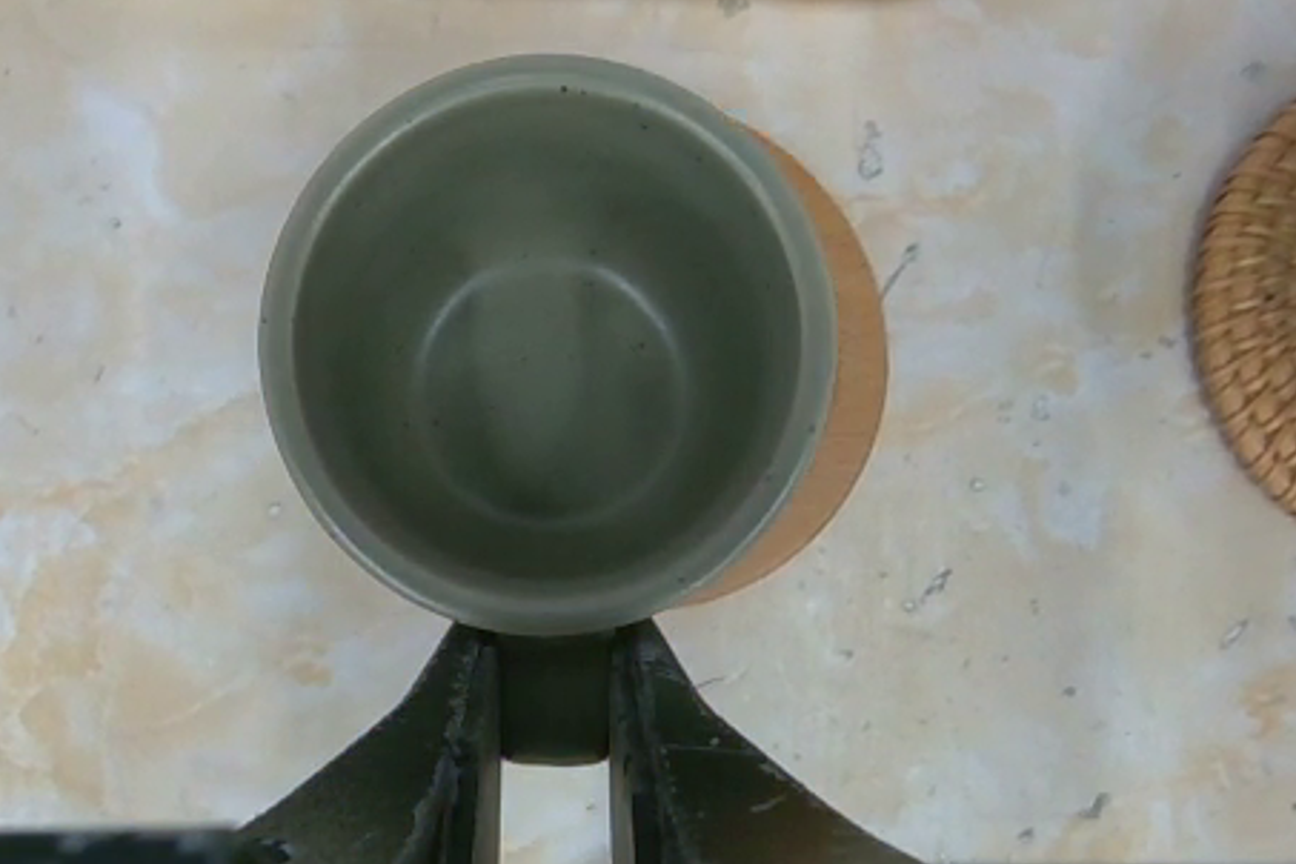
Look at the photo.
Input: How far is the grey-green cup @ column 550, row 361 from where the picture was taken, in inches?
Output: ~6.0 inches
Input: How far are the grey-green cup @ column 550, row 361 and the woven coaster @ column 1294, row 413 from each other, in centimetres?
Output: ~15.2 centimetres
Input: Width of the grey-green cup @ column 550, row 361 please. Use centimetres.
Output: ~6.6 centimetres
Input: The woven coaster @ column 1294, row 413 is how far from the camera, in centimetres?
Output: ~20.9 centimetres
